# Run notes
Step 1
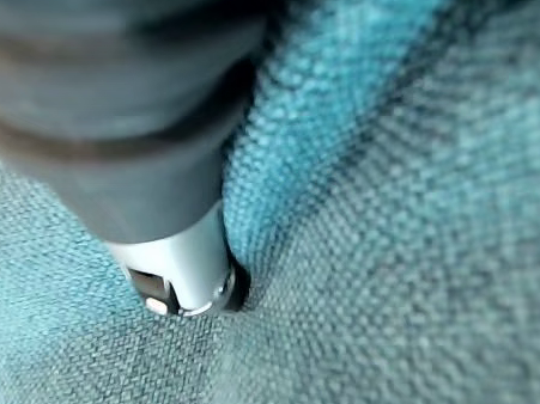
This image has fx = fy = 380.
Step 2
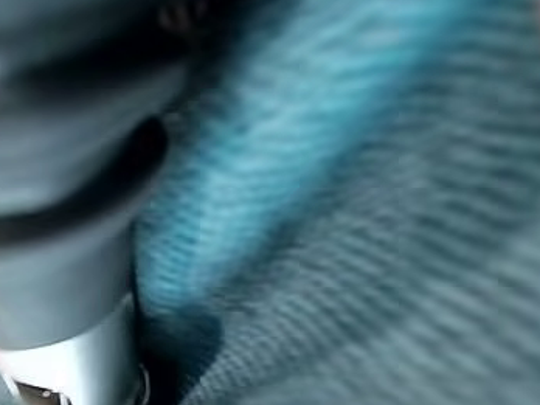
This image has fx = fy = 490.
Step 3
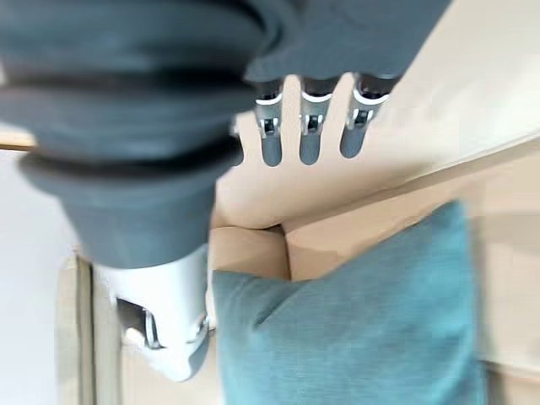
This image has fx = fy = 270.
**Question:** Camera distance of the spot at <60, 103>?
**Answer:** around 4.2 centimetres

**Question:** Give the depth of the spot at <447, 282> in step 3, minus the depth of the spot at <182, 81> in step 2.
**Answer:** 14.6 centimetres

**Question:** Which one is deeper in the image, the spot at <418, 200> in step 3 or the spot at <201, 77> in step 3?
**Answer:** the spot at <418, 200> in step 3

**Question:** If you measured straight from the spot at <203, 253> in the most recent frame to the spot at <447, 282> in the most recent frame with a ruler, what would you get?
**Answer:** around 22.6 centimetres

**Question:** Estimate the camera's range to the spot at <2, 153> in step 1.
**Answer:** around 6.0 centimetres

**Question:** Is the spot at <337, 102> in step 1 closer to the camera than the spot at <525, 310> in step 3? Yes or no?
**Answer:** yes

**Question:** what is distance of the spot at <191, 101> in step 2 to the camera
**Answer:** around 7.3 centimetres

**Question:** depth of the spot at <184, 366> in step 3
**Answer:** around 8.4 centimetres

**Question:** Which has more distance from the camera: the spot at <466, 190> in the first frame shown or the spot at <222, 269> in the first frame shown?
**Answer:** the spot at <222, 269> in the first frame shown

